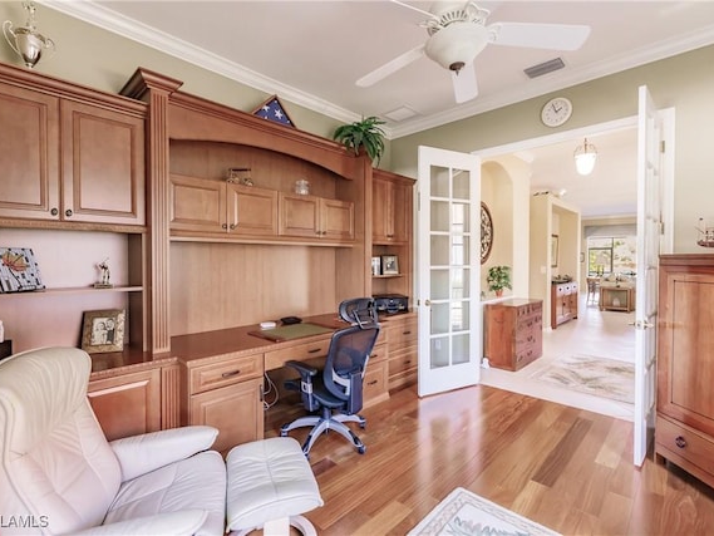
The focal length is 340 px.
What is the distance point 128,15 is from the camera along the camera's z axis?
2.28m

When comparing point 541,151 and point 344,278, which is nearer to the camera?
point 344,278

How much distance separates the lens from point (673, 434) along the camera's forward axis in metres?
2.13

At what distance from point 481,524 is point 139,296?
91.8 inches

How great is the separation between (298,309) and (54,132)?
216 centimetres

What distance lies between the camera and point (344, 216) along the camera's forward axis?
3297 millimetres

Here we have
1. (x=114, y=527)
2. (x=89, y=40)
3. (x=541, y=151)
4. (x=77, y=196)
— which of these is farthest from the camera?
(x=541, y=151)

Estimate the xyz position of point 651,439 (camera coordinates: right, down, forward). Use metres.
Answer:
(2.17, 1.26, 2.49)

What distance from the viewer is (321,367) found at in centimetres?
279

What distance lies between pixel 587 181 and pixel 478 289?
448 cm

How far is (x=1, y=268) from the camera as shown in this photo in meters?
1.79

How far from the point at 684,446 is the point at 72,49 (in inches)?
177

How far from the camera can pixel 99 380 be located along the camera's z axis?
1797mm

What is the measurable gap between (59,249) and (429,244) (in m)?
2.84

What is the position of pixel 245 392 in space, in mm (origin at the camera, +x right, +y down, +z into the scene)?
(-734, 820, 2285)

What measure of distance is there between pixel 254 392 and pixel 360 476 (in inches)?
34.2

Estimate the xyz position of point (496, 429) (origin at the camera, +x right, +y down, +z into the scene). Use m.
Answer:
(1.11, 1.28, 2.70)

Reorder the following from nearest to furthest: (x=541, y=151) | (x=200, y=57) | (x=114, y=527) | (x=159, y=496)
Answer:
1. (x=114, y=527)
2. (x=159, y=496)
3. (x=200, y=57)
4. (x=541, y=151)

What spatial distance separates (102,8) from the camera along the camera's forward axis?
7.23 ft

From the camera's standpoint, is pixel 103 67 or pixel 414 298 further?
pixel 414 298

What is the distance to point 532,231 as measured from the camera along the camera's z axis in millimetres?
6499

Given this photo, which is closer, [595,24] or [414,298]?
[595,24]

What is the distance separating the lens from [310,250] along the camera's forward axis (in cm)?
346
